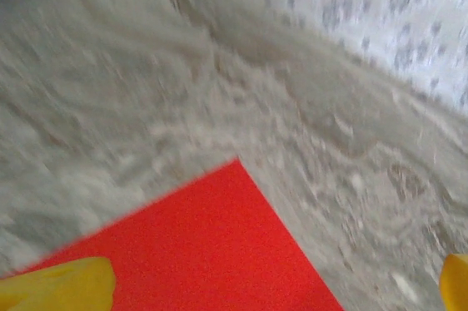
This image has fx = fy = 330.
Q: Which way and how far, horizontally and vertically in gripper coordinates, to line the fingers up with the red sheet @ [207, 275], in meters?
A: left 0.051, then down 0.124
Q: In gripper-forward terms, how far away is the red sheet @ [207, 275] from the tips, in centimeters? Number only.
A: 11.8
